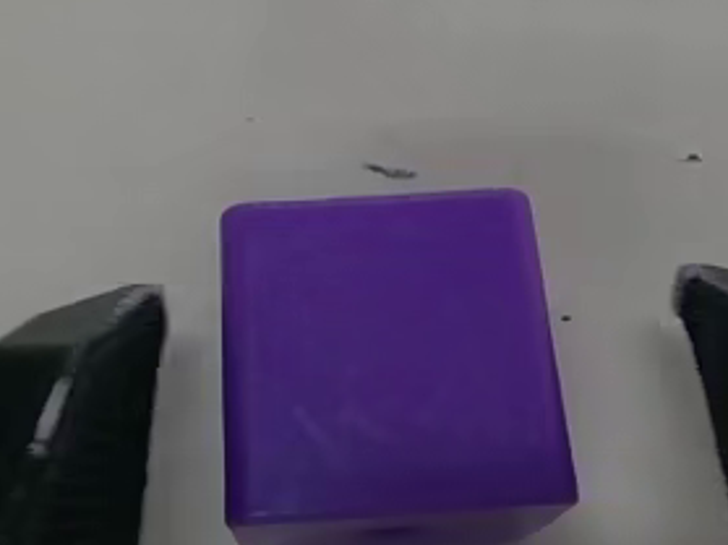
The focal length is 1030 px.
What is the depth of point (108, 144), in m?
0.125
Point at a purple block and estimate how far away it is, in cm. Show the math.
Pixel: (392, 361)
Endpoints: (223, 384), (557, 366)
Apparent span = sqrt((557 - 223)^2 + (384 - 366)^2) = 334 px
Real span ≈ 2.8 cm
Depth = focal length * real span / apparent span = 1030 * 2.8 / 334 = 8.6 cm
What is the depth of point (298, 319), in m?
0.089
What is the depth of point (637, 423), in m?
0.107
